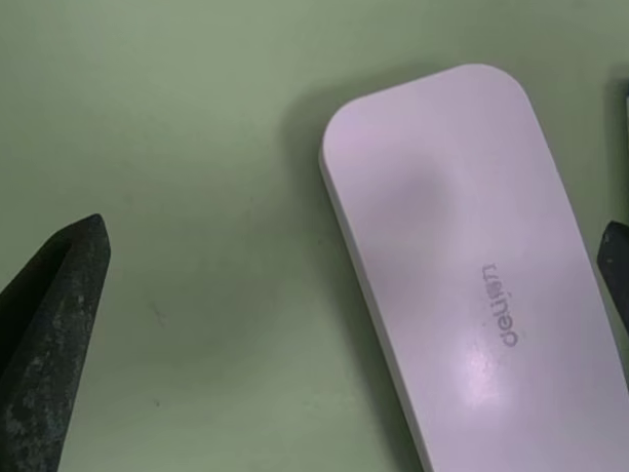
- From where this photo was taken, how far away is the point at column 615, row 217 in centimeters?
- 21.8 cm
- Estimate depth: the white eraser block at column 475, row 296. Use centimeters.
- 17.6 cm
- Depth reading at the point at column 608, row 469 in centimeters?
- 18.7 cm
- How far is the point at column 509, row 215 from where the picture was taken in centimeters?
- 18.0 cm
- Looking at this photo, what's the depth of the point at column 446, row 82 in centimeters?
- 18.5 cm
